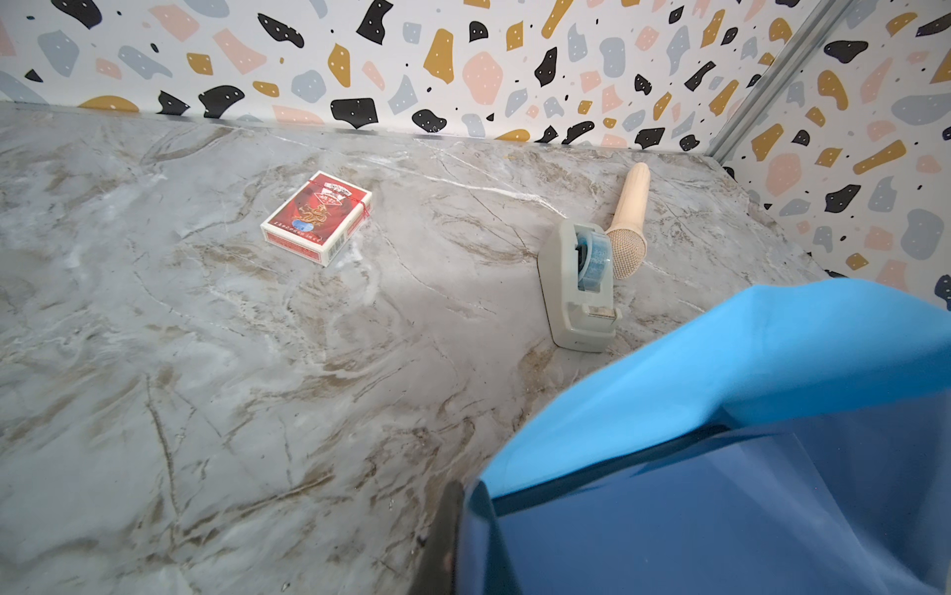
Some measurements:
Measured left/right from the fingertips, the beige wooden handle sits 8 inches right.
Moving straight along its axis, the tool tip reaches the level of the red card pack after 10 inches.
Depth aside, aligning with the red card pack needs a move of 5 inches left and 1 inch up.
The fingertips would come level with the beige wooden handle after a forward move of 14 inches.
